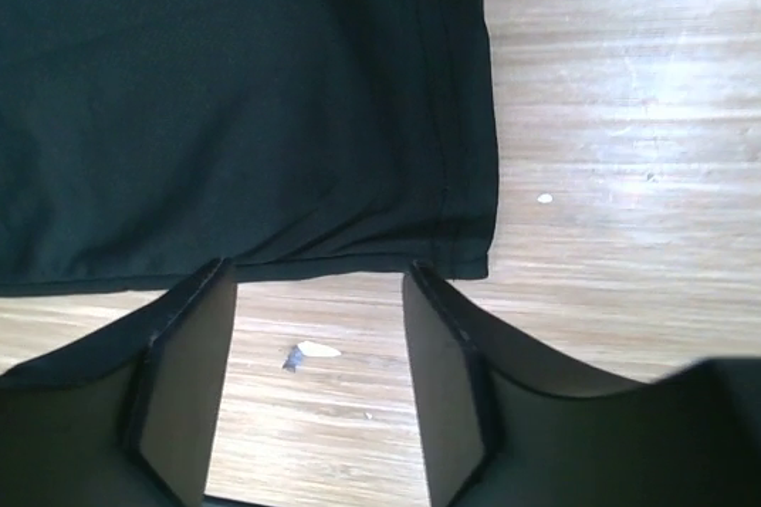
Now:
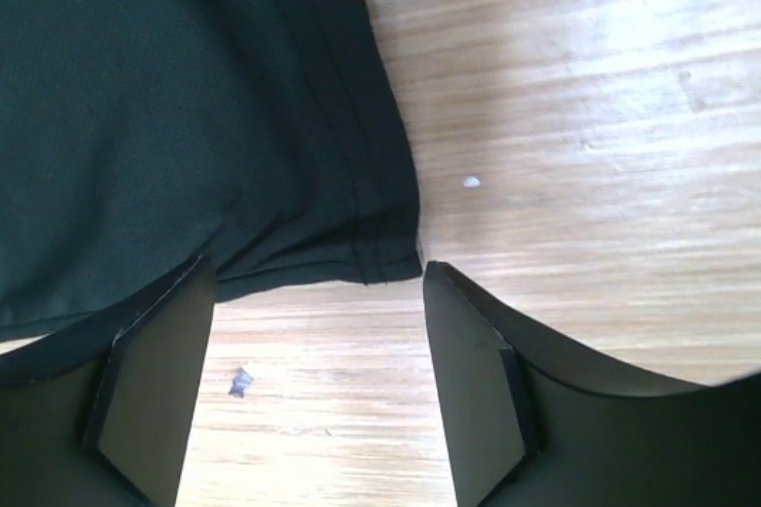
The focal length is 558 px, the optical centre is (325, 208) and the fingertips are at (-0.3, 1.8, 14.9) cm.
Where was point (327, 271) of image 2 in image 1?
[403, 262]
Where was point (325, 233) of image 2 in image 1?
[408, 227]
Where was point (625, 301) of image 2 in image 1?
[662, 321]
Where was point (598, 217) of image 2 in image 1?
[650, 243]
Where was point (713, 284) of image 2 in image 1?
[740, 314]
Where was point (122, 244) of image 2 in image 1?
[214, 216]
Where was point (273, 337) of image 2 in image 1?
[334, 319]
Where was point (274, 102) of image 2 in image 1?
[387, 106]
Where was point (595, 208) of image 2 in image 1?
[649, 234]
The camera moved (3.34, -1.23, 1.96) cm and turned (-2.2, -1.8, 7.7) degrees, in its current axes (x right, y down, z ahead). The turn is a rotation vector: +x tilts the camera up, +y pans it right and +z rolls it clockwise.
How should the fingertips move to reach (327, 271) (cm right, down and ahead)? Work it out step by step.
Match in image 1: (403, 262)
Lens distortion: small
Corrected for the turn = (403, 262) rotated by (2.2, 1.8, -7.7) degrees = (426, 229)
Parallax in x = 426 - 327 = 99 px
Pixels from centre = 426 - 325 = 101 px
Depth = (focal length · move right - pixels from centre · move ahead) / parallax = (558 · 3.34 - 101 · 1.96) / 99 = (1863.72 - 197.96) / 99 = 1665.76 / 99 = 16.8 cm
Right of the camera = (x - centre x) · depth / focal length = (327 - 325) · 16.8 / 558 = 0.1 cm
Down from the camera = (y - centre y) · depth / focal length = (271 - 208) · 16.8 / 558 = 1.9 cm
Offset = (right, down, depth) - fingertips = (0.1, 1.9, 16.8) - (-0.3, 1.8, 14.9) = (0.4, 0.1, 1.9) cm
Is that point where the fingertips would close? maybe
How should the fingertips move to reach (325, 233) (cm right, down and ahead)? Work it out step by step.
Match in image 1: (408, 227)
Lens distortion: small
Corrected for the turn = (408, 227) rotated by (2.2, 1.8, -7.7) degrees = (426, 193)
Parallax in x = 426 - 325 = 101 px
Pixels from centre = 426 - 325 = 101 px
Depth = (focal length · move right - pixels from centre · move ahead) / parallax = (558 · 3.34 - 101 · 1.96) / 101 = (1863.72 - 197.96) / 101 = 1665.76 / 101 = 16.5 cm
Right of the camera = (x - centre x) · depth / focal length = (325 - 325) · 16.5 / 558 = 0.0 cm
Down from the camera = (y - centre y) · depth / focal length = (233 - 208) · 16.5 / 558 = 0.7 cm
Offset = (right, down, depth) - fingertips = (0.0, 0.7, 16.5) - (-0.3, 1.8, 14.9) = (0.3, -1.1, 1.6) cm
Is that point where the fingertips would close? no
